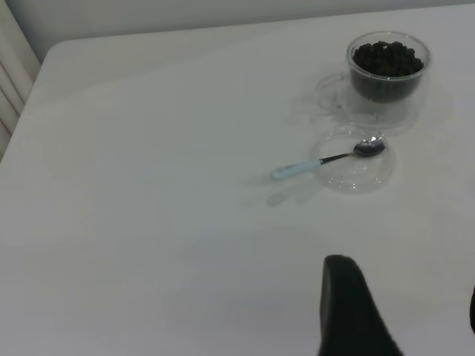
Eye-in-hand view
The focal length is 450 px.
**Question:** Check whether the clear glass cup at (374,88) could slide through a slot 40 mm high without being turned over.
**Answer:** No.

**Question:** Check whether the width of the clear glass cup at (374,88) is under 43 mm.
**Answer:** No.

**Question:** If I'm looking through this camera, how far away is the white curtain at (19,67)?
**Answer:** 619 mm.

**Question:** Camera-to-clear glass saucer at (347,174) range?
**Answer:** 484 mm.

